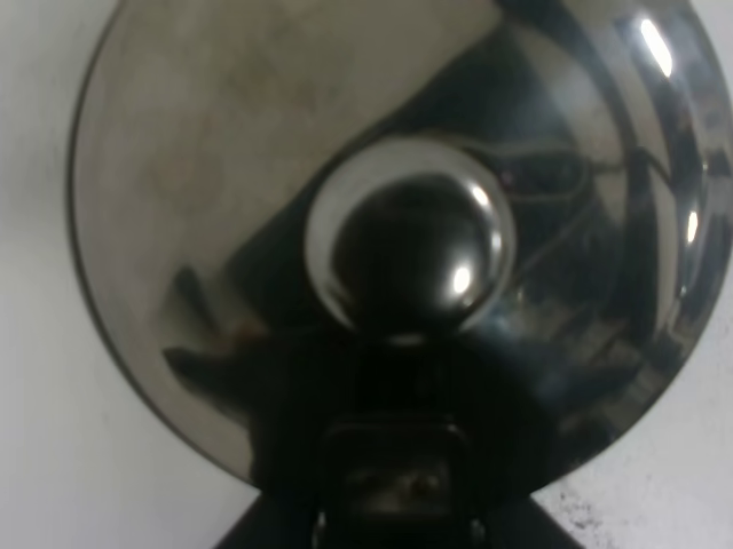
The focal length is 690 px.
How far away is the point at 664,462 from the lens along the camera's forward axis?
18.2 centimetres

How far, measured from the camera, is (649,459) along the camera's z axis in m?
0.182

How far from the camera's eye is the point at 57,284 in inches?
7.52

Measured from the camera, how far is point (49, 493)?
0.656 ft

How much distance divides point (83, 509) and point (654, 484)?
0.157 m

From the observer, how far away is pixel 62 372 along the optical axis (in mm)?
195

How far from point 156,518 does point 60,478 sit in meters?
0.030

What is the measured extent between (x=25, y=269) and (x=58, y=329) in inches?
0.74

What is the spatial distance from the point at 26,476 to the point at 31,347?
0.038 meters

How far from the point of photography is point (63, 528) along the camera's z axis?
20.0 centimetres

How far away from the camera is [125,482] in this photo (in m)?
0.197

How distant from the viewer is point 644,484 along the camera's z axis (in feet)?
0.601

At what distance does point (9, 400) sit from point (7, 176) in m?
0.063

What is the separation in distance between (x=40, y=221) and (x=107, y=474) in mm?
72

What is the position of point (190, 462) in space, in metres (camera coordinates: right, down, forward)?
(-0.050, 0.051, 0.193)

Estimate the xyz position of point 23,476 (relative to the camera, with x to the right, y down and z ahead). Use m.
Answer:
(-0.100, 0.057, 0.201)

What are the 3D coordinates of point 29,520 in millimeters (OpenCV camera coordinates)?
(-99, 70, 202)

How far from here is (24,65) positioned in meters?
0.186
